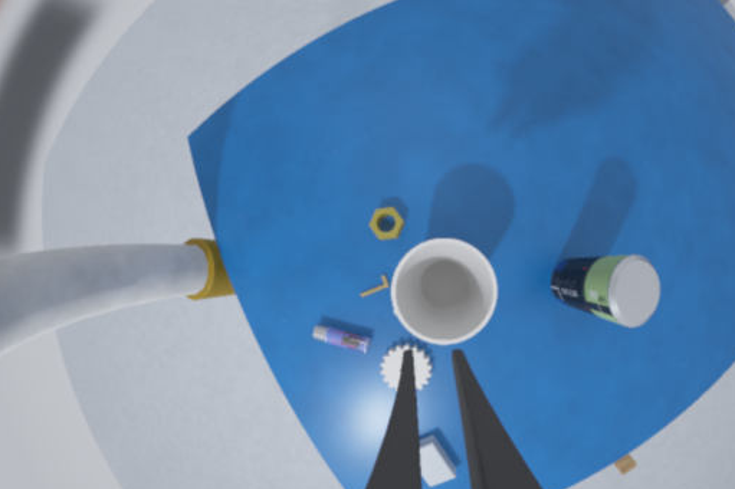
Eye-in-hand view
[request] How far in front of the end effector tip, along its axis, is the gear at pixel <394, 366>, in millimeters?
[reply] 140
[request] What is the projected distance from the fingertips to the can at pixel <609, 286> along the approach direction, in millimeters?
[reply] 51
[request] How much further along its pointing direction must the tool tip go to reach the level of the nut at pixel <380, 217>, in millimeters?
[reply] 213
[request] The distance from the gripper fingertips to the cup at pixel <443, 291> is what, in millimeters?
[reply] 191
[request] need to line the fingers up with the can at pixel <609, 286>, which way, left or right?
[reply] right
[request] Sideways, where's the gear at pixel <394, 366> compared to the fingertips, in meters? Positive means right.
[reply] -0.016
